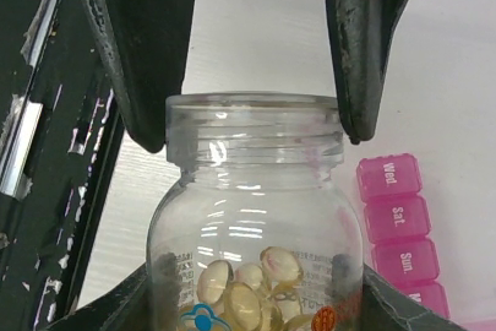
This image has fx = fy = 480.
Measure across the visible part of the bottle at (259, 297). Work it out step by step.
Physical size: about 4.5 cm
Edges: (152, 297), (359, 297)
Apparent size = 359 - 152 = 207 px
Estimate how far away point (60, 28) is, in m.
0.35
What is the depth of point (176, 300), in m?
0.10
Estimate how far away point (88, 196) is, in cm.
33.1
